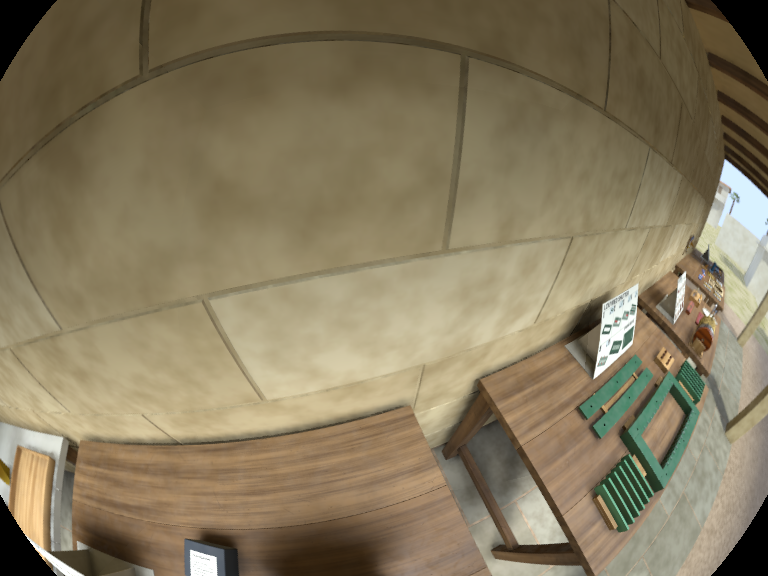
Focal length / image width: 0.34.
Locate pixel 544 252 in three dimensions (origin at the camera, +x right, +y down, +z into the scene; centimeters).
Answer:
(37.9, -8.4, 53.7)

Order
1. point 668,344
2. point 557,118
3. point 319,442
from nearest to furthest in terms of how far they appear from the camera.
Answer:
point 557,118, point 319,442, point 668,344

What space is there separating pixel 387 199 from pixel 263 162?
17.1 cm

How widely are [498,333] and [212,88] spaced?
2.599 ft

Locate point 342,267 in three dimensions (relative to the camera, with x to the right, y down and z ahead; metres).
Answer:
(-0.063, -0.031, 0.396)

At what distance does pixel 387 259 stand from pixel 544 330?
718mm

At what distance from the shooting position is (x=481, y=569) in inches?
13.04

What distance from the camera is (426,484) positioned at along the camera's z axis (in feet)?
1.758

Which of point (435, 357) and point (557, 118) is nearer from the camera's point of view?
point (557, 118)

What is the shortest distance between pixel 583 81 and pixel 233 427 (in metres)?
1.160

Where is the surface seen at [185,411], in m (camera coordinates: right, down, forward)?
(-0.507, 0.315, 0.484)

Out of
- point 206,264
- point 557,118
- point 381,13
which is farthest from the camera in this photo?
point 557,118

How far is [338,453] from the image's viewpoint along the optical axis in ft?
1.979

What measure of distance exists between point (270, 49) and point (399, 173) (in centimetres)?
23.1

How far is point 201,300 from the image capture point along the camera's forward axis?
34.0 centimetres

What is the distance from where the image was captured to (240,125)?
226mm

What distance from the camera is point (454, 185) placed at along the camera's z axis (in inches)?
14.52

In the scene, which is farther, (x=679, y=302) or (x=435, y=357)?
(x=679, y=302)

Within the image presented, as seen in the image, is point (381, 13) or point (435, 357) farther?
point (435, 357)

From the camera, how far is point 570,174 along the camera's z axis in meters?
0.419

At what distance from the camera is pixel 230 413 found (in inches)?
20.92

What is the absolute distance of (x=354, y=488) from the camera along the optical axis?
0.527 m

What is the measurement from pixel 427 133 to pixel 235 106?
0.241 m
